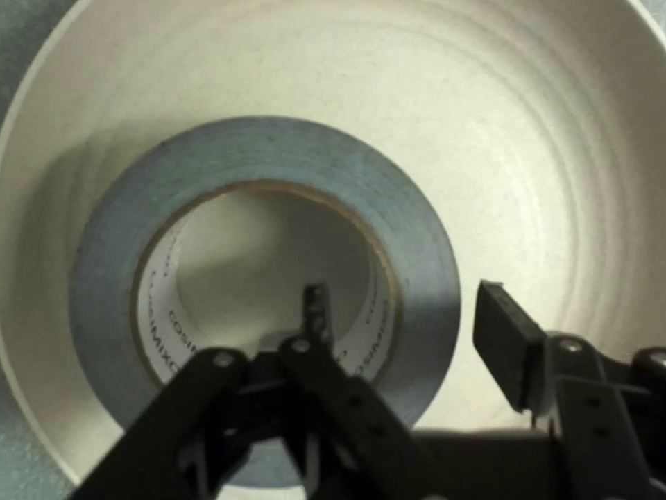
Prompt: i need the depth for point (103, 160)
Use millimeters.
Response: 186 millimeters

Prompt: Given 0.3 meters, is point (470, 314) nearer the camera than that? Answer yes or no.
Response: yes

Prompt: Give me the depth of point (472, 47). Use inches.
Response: 7.6 inches

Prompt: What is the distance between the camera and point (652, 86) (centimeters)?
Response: 18.0 centimeters

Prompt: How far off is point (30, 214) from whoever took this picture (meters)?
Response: 0.172 meters

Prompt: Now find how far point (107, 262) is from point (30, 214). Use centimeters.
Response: 4.8 centimeters

